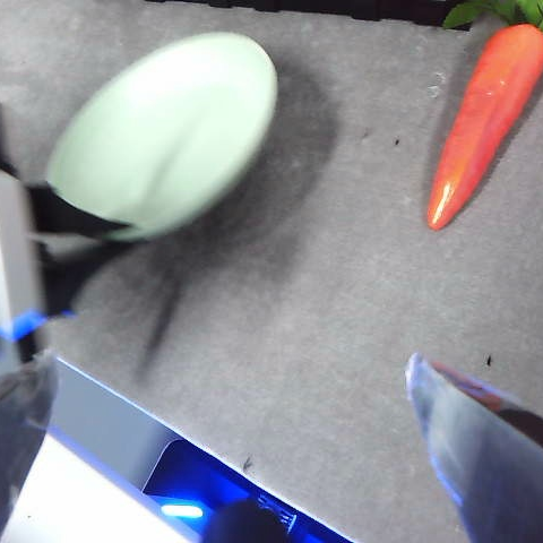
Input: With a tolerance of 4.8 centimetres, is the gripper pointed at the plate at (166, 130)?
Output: no
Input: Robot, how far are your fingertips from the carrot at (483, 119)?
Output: 26.8 centimetres
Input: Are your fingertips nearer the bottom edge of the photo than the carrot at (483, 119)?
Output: yes
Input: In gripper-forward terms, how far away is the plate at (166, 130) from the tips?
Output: 32.3 centimetres
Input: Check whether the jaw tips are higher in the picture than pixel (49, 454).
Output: yes
